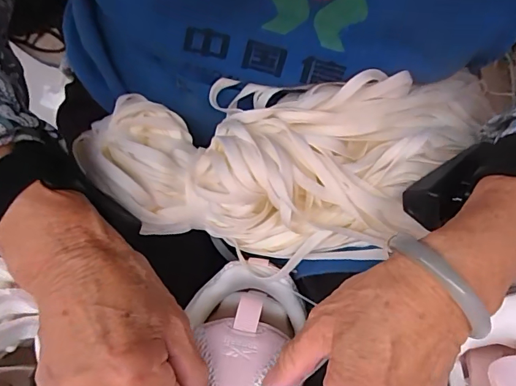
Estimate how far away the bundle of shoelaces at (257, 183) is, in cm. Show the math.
Endpoints: (72, 152), (484, 125)
True size ≈ 29.7 cm
Apparent size = √((484 − 72)² + (152 − 125)²) = 413 px
Focal length ≈ 440 px
Distance from the camera = focal length × true size ÷ apparent size = 440 × 29.7 ÷ 413 = 31.6 cm
